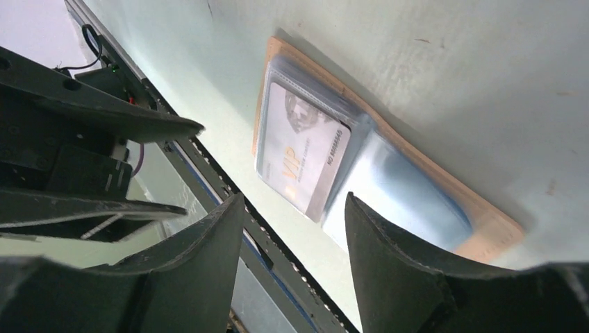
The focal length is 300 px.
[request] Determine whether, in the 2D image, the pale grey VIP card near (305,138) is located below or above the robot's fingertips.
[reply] above
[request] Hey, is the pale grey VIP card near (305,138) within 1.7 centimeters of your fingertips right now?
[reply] no
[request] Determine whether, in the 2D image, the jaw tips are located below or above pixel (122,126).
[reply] below
